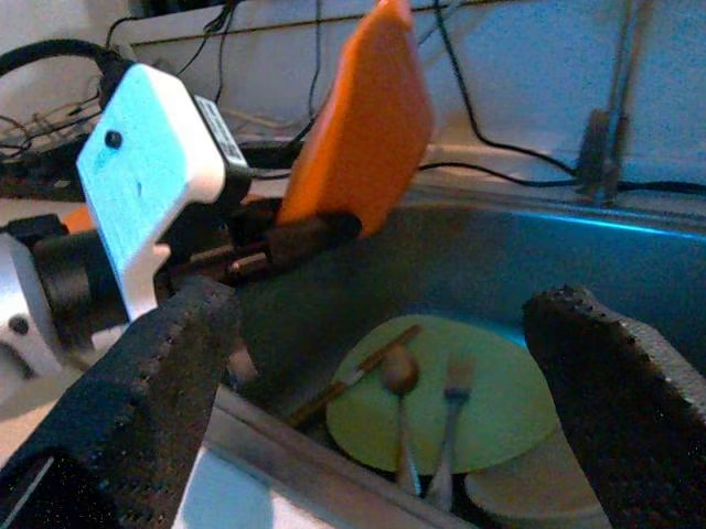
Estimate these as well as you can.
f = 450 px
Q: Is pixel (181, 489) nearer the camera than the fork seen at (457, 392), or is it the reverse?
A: pixel (181, 489)
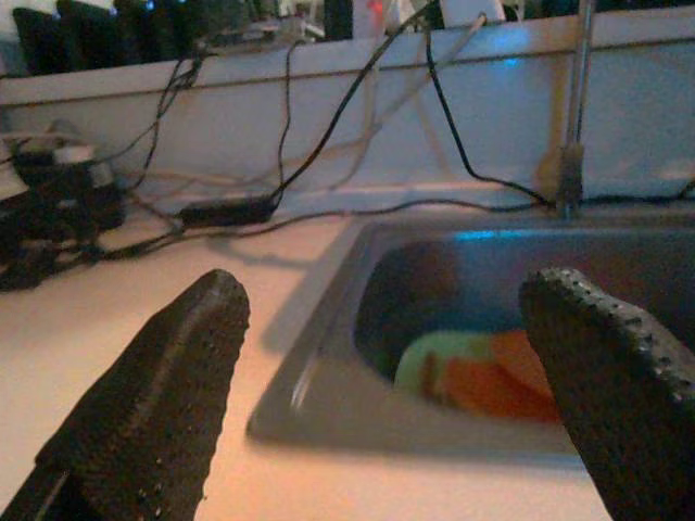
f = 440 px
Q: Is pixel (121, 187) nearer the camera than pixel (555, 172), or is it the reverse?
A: pixel (555, 172)
